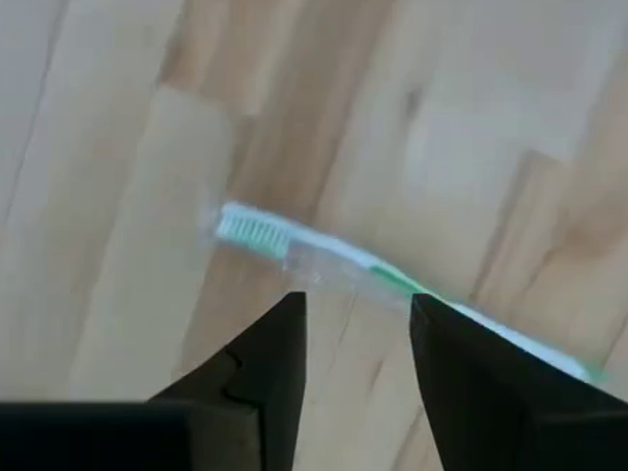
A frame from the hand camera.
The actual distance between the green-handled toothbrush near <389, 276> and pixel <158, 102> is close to 12 cm.
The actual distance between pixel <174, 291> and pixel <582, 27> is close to 21 cm.
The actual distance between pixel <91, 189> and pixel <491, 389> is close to 18 cm.
